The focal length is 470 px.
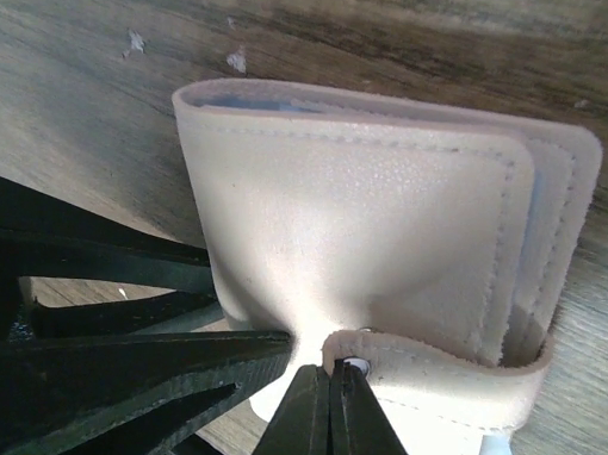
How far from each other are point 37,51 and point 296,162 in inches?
4.37

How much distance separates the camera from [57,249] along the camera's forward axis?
10.4 centimetres

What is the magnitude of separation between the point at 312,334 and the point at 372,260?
0.103 feet

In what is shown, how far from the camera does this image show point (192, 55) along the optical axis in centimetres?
11.0

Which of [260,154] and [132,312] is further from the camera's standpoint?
[132,312]

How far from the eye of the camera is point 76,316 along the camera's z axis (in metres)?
0.135

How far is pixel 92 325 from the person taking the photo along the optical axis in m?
0.133

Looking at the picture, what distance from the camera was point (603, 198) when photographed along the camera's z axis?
75 mm

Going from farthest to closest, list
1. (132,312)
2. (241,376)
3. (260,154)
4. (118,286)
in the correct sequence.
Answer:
(118,286)
(132,312)
(241,376)
(260,154)

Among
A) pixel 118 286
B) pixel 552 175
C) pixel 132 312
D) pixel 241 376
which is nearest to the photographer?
pixel 552 175

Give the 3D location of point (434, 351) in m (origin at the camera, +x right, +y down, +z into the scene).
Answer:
(0.024, 0.023, 0.085)

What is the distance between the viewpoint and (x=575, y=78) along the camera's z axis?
0.224ft

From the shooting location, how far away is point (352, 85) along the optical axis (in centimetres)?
9.0

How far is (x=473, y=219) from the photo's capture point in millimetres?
71

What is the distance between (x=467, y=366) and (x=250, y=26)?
80mm

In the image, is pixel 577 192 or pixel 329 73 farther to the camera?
pixel 329 73

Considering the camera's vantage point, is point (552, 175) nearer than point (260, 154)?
Yes

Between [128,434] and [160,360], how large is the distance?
0.031m

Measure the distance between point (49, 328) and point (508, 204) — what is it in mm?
125

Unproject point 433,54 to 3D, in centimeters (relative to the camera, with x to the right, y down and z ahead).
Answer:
(2.2, -3.0, 7.9)

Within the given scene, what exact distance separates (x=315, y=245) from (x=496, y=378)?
41 millimetres

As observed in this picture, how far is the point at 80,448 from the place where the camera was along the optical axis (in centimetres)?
11.0

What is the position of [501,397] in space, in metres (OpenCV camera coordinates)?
(0.036, 0.031, 0.083)
